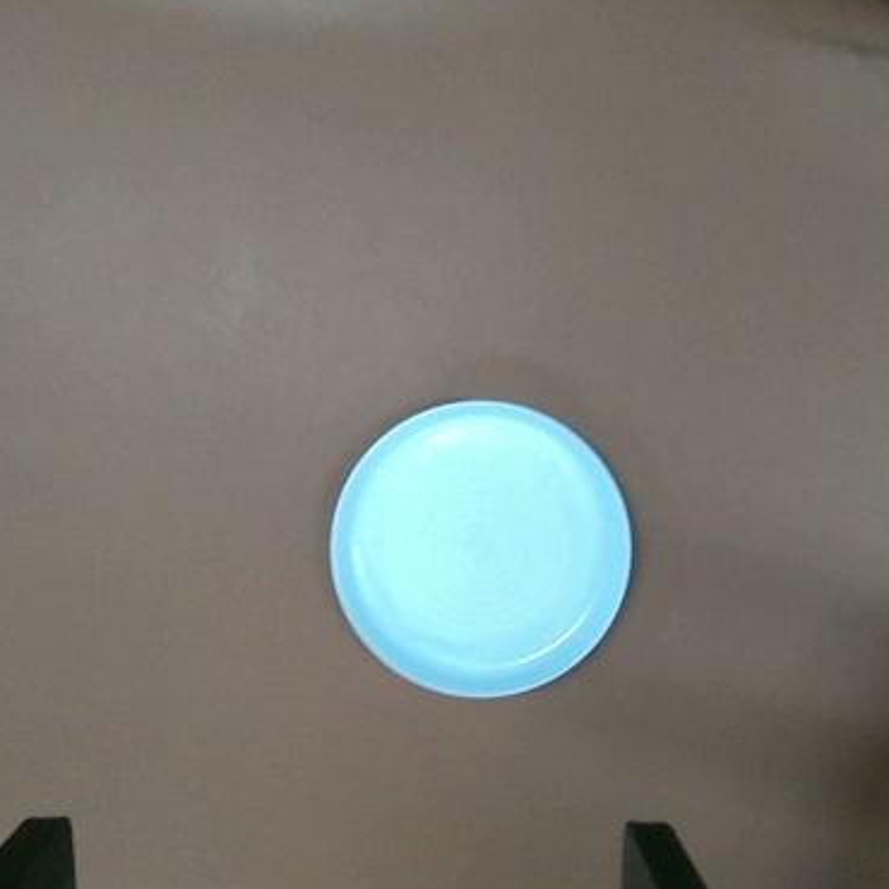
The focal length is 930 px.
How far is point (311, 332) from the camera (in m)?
0.60
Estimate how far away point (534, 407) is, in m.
0.59
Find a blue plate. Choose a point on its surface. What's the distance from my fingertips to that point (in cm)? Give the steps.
Where the fingertips would meet: at (348, 874), depth ≈ 16.4 cm
Blue plate: at (481, 549), depth ≈ 59.3 cm
Forward = object depth - fingertip depth = 59.3 - 16.4 = 42.9 cm
Right of the fingertips ≈ 5.8 cm
Down from the fingertips ≈ -4.5 cm
Straight-line distance = √(forward² + right² + down²) = √(42.9² + 5.8² + (-4.5)²) = 43.5 cm
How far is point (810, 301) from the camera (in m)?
0.56
